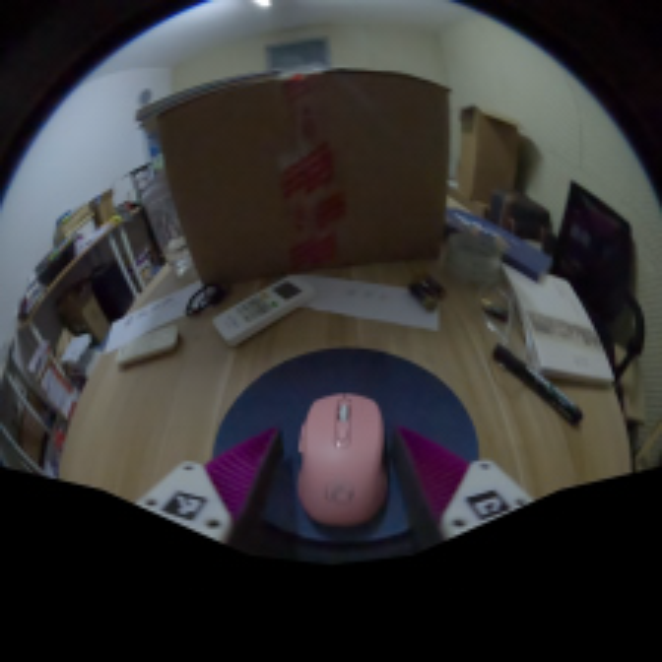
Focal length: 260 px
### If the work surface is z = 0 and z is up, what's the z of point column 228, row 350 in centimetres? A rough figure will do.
Its height is 0 centimeters.

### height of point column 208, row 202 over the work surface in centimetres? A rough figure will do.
Its height is 15 centimeters.

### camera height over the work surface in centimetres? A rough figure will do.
It's 21 centimeters up.

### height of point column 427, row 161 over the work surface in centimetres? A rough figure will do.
It's 17 centimeters up.

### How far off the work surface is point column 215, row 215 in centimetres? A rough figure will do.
It's 12 centimeters up.

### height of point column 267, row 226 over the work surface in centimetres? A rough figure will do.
Its height is 9 centimeters.

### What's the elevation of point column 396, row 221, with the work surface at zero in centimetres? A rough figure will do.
It's 7 centimeters up.

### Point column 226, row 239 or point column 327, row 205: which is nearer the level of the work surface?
It's point column 226, row 239.

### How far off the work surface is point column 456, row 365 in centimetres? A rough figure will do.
It's 0 centimeters up.

